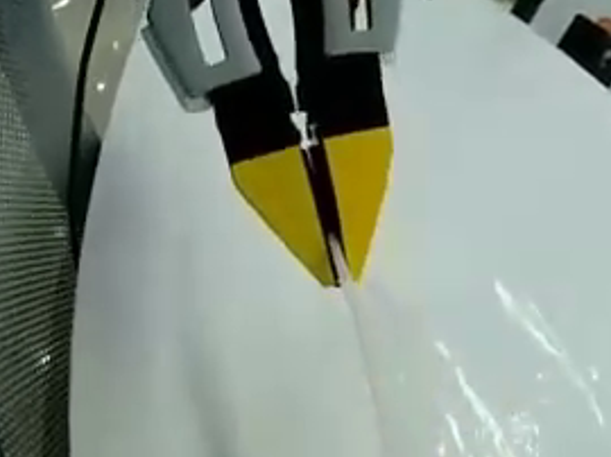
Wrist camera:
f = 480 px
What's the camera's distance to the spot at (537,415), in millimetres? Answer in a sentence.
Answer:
Along the camera's viewing axis, the spot at (537,415) is 222 millimetres out.
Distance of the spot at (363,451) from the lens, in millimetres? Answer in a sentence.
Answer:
Seen from the camera, the spot at (363,451) lies at a depth of 184 millimetres.
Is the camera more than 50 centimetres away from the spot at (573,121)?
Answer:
Yep.
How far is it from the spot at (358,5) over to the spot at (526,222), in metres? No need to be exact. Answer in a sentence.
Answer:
The spot at (358,5) and the spot at (526,222) sit about 0.29 metres from each other.
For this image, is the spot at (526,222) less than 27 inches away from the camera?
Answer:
Yep.
